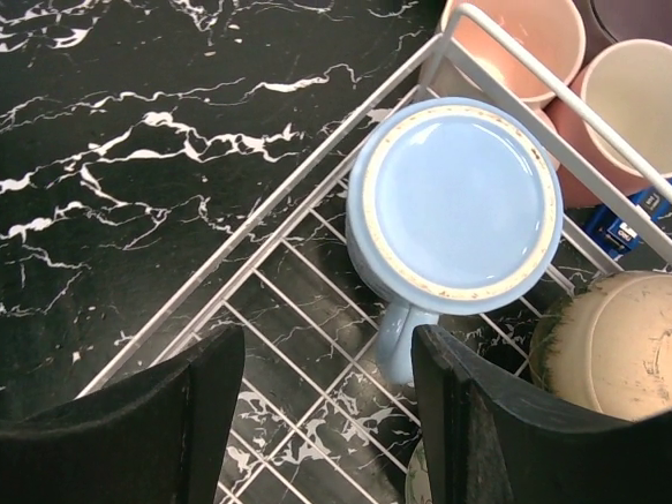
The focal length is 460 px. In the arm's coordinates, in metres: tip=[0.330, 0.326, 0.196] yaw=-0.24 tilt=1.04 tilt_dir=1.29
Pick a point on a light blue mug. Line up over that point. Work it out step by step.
Light blue mug: at (453, 225)
Going straight down, the gripper lands at: (319, 344)
Error right in the picture ≈ 0.058 m
Error up in the picture ≈ 0.050 m
Picture right, in the arm's axes = (cos(yaw), sin(yaw)) = (cos(-0.24), sin(-0.24)) = (0.971, -0.238)
Picture up, in the arm's axes = (-sin(yaw), cos(yaw)) = (0.238, 0.971)
Move = error right * picture right + error up * picture up = 0.058 * (0.971, -0.238) + 0.050 * (0.238, 0.971) = (0.068, 0.035) m
New position = tip + move = (0.330, 0.326) + (0.068, 0.035) = (0.398, 0.361) m
Length of the move = sqrt(0.068^2 + 0.035^2) = 0.076 m
Lined up before moving (within 0.02 m)? 0.076 >= 0.02, so no
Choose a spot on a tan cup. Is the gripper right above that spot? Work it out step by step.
Tan cup: at (643, 85)
Going straight down, the gripper lands at: (319, 344)
Error right in the picture ≈ 0.188 m
Error up in the picture ≈ 0.149 m
Picture right, in the arm's axes = (cos(yaw), sin(yaw)) = (cos(-0.24), sin(-0.24)) = (0.971, -0.238)
Picture up, in the arm's axes = (-sin(yaw), cos(yaw)) = (0.238, 0.971)
Move = error right * picture right + error up * picture up = 0.188 * (0.971, -0.238) + 0.149 * (0.238, 0.971) = (0.218, 0.100) m
New position = tip + move = (0.330, 0.326) + (0.218, 0.100) = (0.548, 0.426) m
Length of the move = sqrt(0.218^2 + 0.100^2) = 0.240 m
Lined up (within 0.02 m)? 0.240 >= 0.02, so no
